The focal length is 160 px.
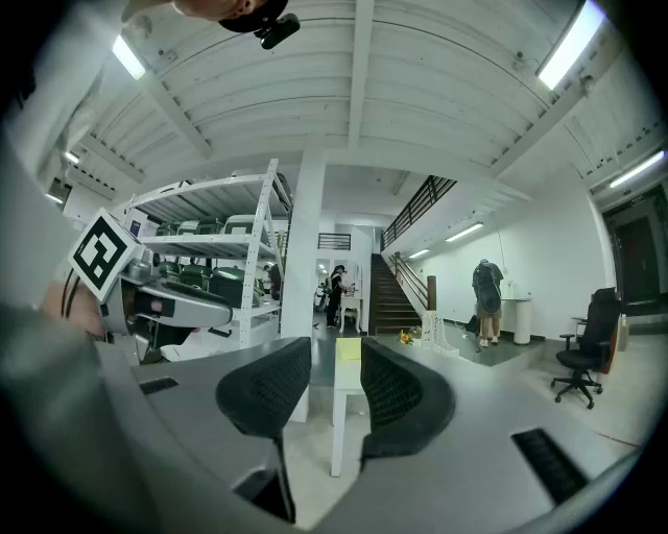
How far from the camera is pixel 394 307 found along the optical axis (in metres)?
3.849

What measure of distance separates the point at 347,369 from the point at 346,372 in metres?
0.034

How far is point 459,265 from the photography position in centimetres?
370.2

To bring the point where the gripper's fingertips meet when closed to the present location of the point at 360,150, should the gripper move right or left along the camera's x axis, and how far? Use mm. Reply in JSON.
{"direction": "right", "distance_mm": 284}

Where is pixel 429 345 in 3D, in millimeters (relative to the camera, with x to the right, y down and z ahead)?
(543, 492, 771)

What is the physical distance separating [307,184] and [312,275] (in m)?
0.858

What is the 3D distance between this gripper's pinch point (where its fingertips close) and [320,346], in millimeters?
2733

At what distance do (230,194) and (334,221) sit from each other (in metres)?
7.003

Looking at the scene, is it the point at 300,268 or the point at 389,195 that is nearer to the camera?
the point at 300,268

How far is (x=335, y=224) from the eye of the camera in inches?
324.54

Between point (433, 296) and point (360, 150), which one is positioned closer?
point (360, 150)

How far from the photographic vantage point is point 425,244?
5.119m

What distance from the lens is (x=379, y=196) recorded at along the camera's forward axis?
24.509 ft

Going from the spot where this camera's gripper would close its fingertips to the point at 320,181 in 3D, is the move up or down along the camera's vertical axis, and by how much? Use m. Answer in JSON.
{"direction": "up", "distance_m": 0.858}

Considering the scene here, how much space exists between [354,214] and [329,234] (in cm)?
178.9

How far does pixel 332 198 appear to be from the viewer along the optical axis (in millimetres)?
7493

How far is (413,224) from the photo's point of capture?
414.1 centimetres

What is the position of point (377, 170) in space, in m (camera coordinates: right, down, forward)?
(1.790, -3.899, 6.133)

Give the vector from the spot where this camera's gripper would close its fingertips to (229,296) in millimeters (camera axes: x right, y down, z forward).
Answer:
(-640, 164, 734)

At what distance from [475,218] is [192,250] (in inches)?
193.61

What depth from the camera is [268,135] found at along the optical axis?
1.507 metres

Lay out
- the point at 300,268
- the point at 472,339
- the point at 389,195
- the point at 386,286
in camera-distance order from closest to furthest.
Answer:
the point at 300,268 < the point at 472,339 < the point at 386,286 < the point at 389,195

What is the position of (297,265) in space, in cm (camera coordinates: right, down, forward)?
(-30.3, 3.5, 124.5)

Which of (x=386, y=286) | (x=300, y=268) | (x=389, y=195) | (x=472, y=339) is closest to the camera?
(x=300, y=268)

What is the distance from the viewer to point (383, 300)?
4078mm

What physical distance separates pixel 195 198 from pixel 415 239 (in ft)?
15.669

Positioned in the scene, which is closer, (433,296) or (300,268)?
(300,268)
